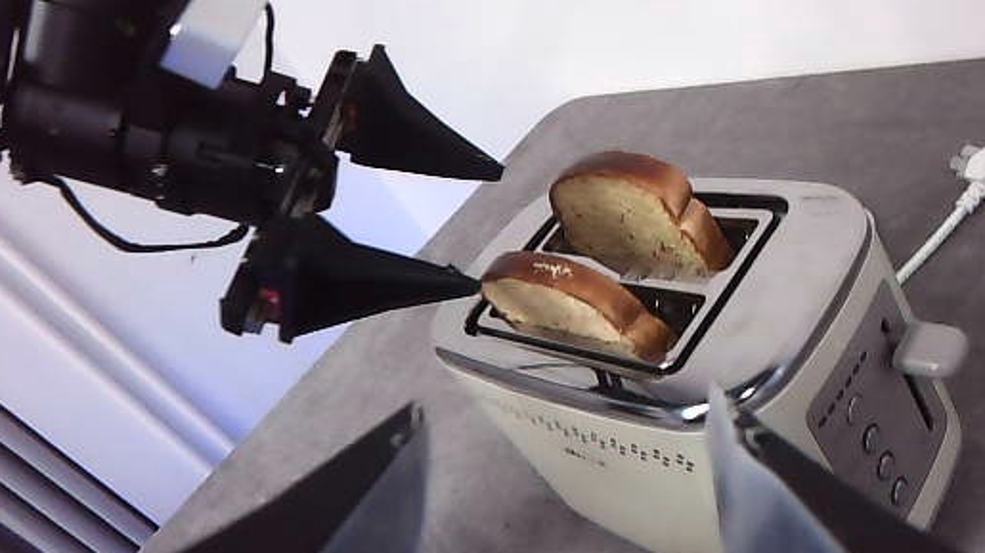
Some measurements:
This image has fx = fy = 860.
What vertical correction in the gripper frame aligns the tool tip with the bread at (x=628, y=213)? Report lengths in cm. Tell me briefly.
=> You'd move 7 centimeters down.
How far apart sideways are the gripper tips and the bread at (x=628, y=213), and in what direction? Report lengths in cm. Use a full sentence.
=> Measured left/right from the fingertips, the bread at (x=628, y=213) sits 3 centimeters right.
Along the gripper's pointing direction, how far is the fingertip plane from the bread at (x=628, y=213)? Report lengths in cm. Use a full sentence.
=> The remaining forward travel before the fingers are even with the bread at (x=628, y=213) is 32 centimeters.
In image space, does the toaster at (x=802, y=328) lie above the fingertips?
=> Yes.
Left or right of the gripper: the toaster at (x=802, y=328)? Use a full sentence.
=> Compared with the jaws, the toaster at (x=802, y=328) is off to the right.
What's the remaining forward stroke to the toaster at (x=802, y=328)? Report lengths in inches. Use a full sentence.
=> The remaining forward travel before the fingers are even with the toaster at (x=802, y=328) is 8 inches.
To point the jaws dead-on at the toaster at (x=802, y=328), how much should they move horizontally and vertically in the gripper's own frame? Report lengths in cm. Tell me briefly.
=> Go 10 centimeters right and 9 centimeters down.
